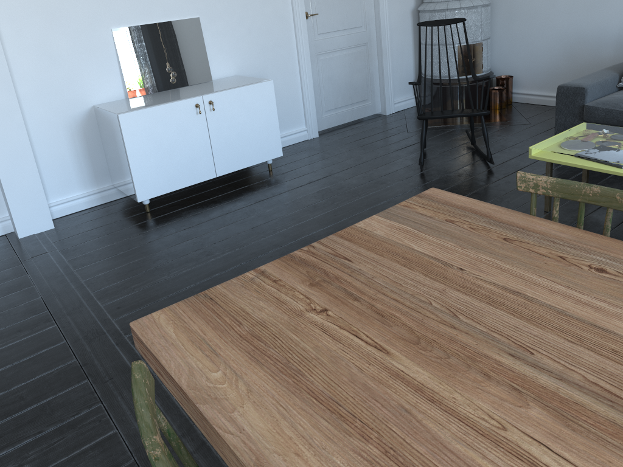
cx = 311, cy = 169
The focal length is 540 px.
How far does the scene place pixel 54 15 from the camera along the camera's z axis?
11.8 ft

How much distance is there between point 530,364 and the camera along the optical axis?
0.94 metres

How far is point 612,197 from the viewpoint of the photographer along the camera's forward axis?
1.35 meters

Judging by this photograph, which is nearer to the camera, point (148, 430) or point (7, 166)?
point (148, 430)

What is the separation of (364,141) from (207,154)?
1576mm

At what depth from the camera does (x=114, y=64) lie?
3.90m

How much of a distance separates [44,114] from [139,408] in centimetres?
338

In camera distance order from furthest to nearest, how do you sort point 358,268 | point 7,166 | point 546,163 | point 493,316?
point 7,166 → point 546,163 → point 358,268 → point 493,316

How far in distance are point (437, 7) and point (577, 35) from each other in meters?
1.30

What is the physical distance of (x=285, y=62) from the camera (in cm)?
480

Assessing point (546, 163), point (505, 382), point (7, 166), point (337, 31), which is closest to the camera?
point (505, 382)

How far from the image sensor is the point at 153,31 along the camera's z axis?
4016 millimetres

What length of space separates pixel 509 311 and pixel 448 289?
14cm

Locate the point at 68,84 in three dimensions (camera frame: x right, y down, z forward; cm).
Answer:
(-170, -59, 374)

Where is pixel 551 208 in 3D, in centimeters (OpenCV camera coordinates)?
(140, 23, 314)

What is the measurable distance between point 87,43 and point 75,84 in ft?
0.98

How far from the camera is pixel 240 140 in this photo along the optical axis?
4021 millimetres

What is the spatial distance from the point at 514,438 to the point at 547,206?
2523mm

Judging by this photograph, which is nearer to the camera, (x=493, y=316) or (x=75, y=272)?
(x=493, y=316)

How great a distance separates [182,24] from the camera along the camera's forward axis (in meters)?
4.14

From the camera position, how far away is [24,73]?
3565mm

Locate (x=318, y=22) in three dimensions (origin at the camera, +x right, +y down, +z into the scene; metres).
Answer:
(0.07, -1.37, 5.00)

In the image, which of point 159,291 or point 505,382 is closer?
point 505,382
